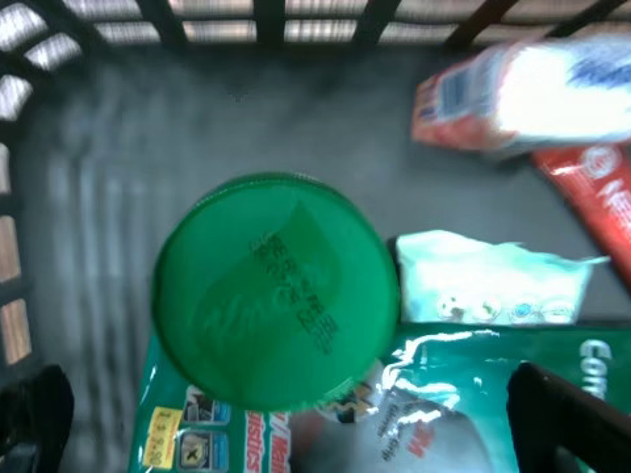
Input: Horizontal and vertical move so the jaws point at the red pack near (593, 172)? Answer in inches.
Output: 5.2 in right / 0.6 in up
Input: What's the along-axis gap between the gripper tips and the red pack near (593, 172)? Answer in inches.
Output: about 4.3 in
